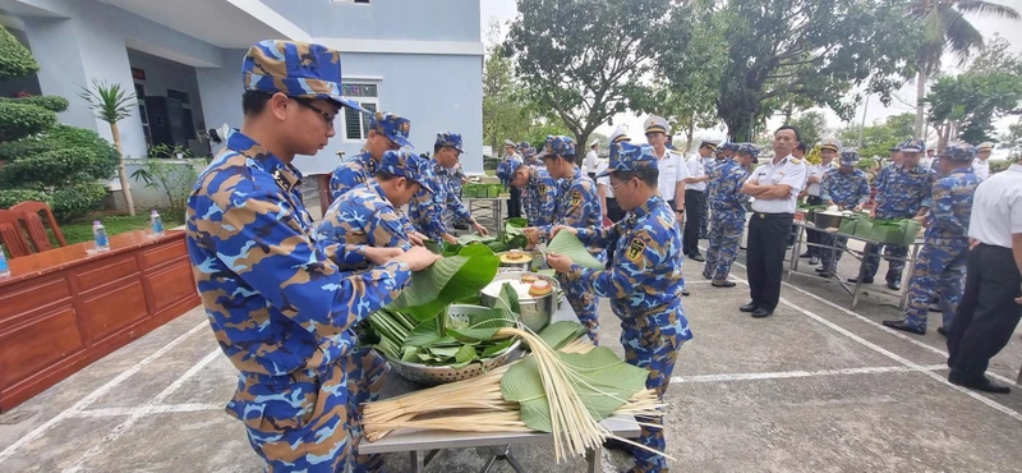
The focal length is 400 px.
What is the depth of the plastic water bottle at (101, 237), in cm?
391.2
